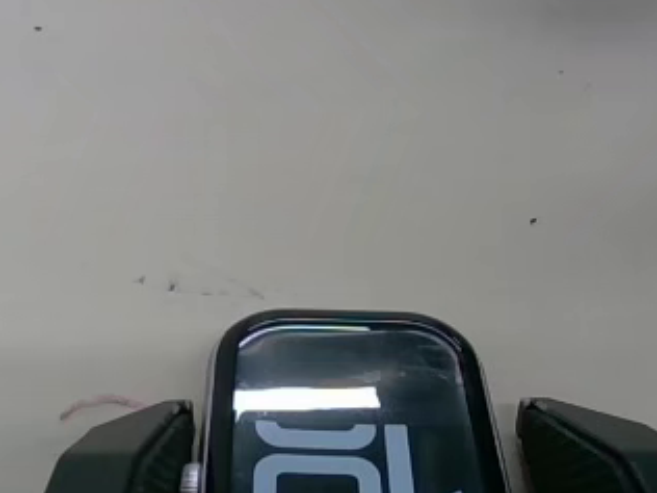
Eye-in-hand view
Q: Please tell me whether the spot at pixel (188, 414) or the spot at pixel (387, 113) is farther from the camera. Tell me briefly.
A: The spot at pixel (387, 113).
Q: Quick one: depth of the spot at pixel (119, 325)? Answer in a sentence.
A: The depth is 11.8 cm.
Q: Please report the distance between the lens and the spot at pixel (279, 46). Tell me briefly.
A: Approximately 16.4 cm.
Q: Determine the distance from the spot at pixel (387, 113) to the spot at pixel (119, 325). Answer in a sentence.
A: They're about 6.4 cm apart.
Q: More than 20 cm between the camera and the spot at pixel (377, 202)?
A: no
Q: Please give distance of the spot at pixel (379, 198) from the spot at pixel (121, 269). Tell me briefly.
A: Somewhere around 4.3 cm.
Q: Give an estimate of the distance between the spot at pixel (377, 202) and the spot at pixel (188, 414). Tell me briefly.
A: Estimated: 5.5 cm.
